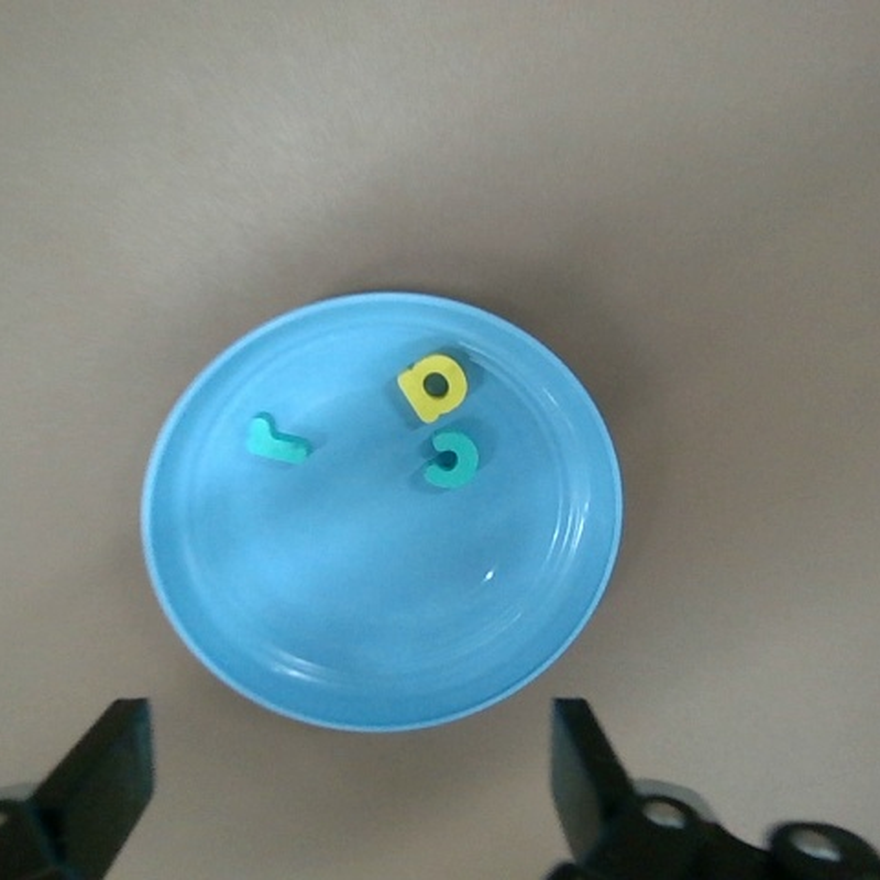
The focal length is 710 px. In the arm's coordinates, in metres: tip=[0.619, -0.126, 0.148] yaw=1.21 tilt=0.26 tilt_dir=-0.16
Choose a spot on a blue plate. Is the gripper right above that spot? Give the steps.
Blue plate: pixel (362, 594)
Where the gripper would land: (353, 478)
Gap right in the image: about 0.002 m
Gap up in the image: about -0.055 m
Image right, in the arm's axes = (cos(yaw), sin(yaw)) = (cos(1.21), sin(1.21)) = (0.353, 0.936)
Image up, in the arm's axes = (-sin(yaw), cos(yaw)) = (-0.936, 0.353)
Move = gap right * image right + gap up * image up = 0.002 * (0.353, 0.936) + (-0.055) * (-0.936, 0.353) = (0.052, -0.018) m
Target = tip + move = (0.619, -0.126) + (0.052, -0.018) = (0.671, -0.144) m
Length of the move = sqrt(0.052^2 + (-0.018)^2) = 0.055 m
Lined up (within 0.02 m)? 0.055 >= 0.02, so no
